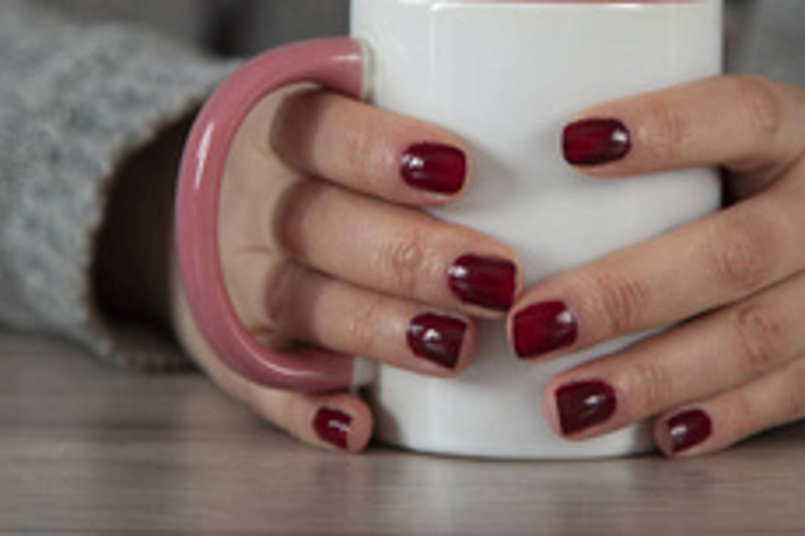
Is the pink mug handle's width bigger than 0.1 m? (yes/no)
no

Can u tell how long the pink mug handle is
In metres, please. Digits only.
0.069

